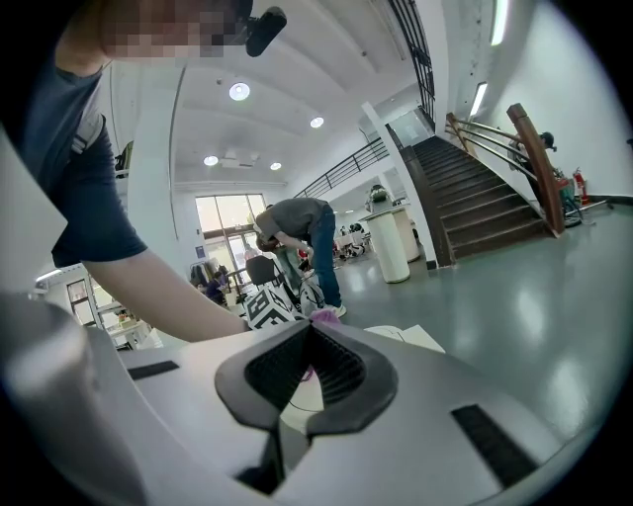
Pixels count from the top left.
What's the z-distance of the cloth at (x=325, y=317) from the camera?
About 0.35 metres.
